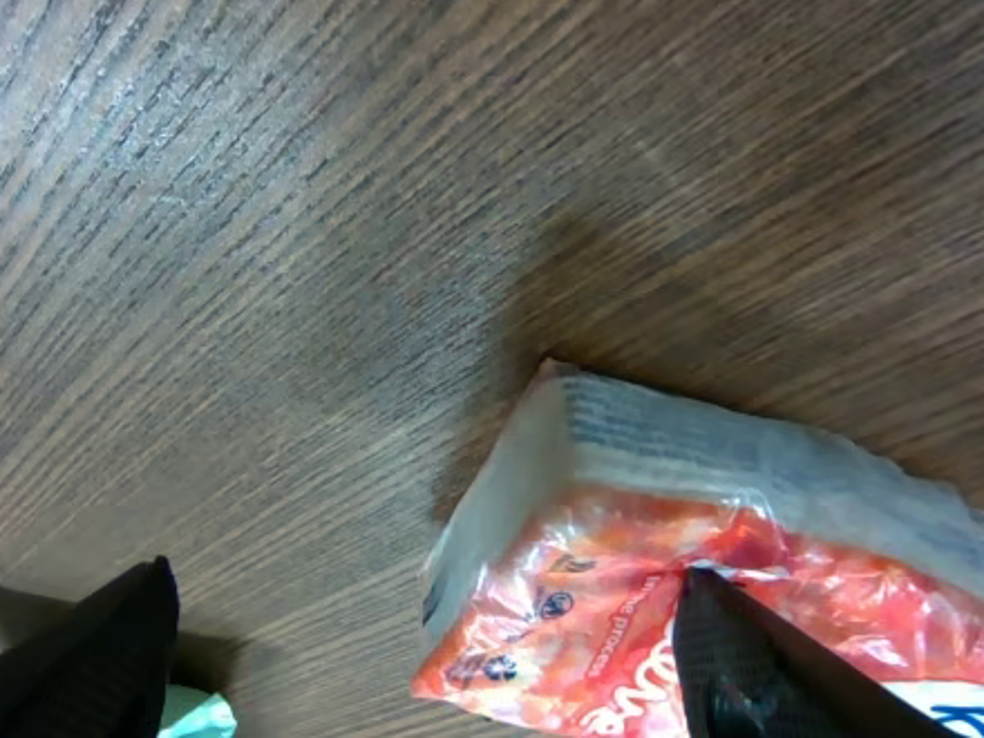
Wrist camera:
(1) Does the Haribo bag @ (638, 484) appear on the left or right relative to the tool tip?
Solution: right
